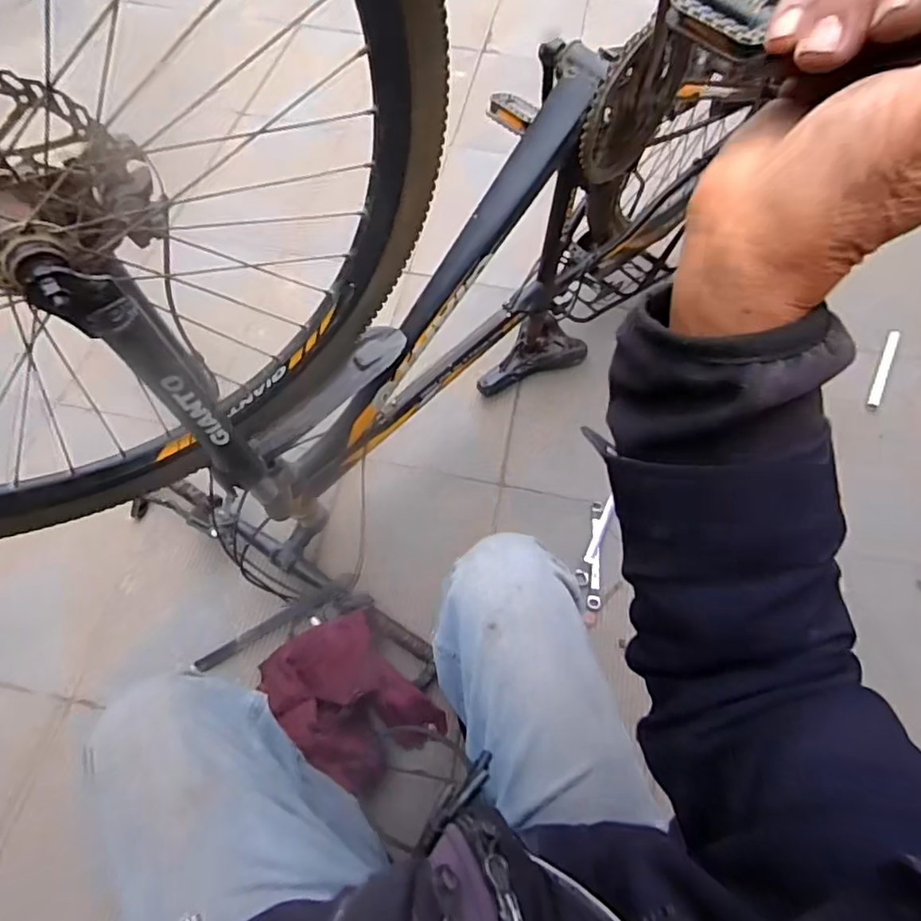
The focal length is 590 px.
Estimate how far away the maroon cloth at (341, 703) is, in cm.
85.7
